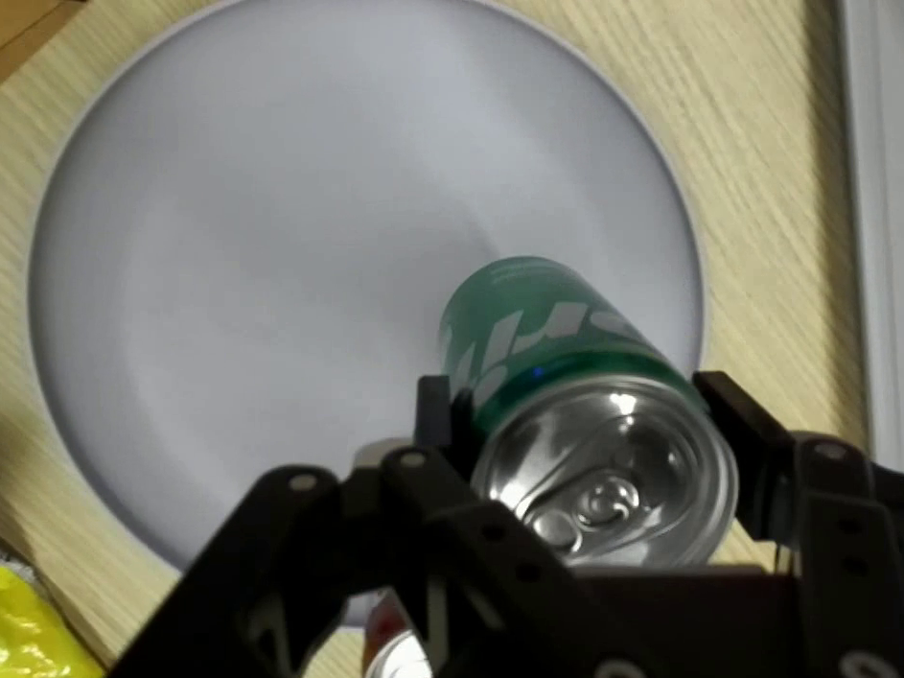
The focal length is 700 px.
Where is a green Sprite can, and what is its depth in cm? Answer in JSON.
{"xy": [607, 466], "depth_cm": 13.7}
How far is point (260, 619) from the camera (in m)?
0.089
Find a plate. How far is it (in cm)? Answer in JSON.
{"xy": [338, 147], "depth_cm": 26.9}
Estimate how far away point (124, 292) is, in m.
0.282
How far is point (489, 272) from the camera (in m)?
0.210
